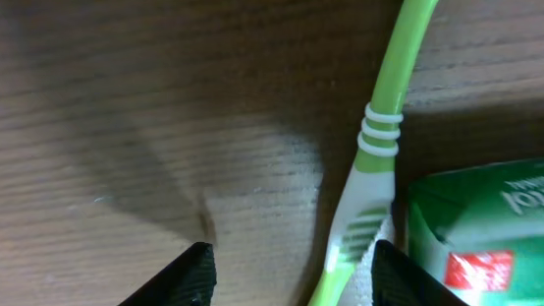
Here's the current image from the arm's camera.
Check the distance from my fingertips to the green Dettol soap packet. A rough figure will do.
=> About 58 millimeters
